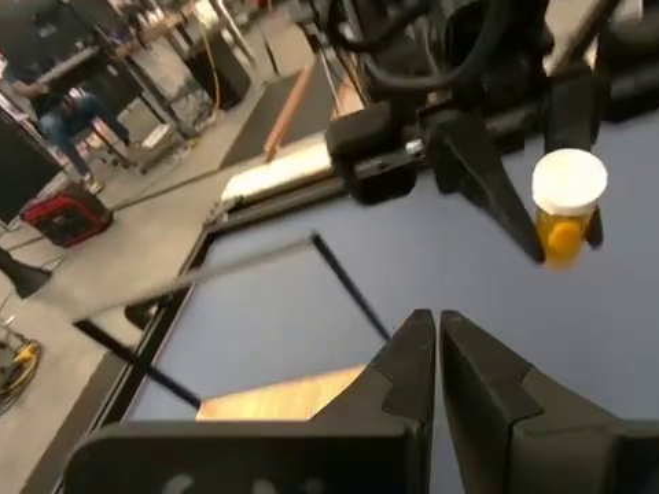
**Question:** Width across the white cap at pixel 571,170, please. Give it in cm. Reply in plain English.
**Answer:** My estimate is 2.5 centimetres.

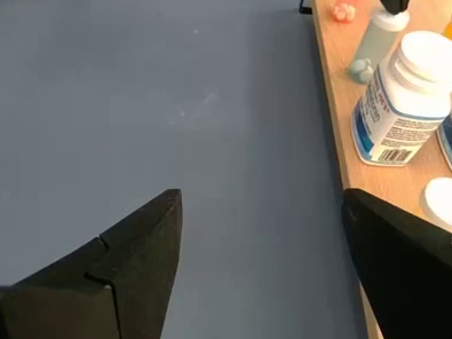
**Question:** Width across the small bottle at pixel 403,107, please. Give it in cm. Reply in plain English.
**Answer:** My estimate is 4.8 centimetres.

